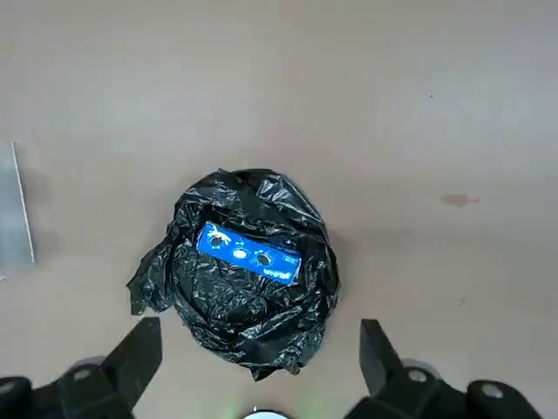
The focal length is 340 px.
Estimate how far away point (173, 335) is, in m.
0.684
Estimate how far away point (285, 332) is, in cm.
63.3
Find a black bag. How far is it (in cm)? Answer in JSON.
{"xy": [253, 328], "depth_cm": 65.2}
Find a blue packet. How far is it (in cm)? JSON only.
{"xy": [249, 253], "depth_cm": 58.0}
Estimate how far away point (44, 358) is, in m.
0.697
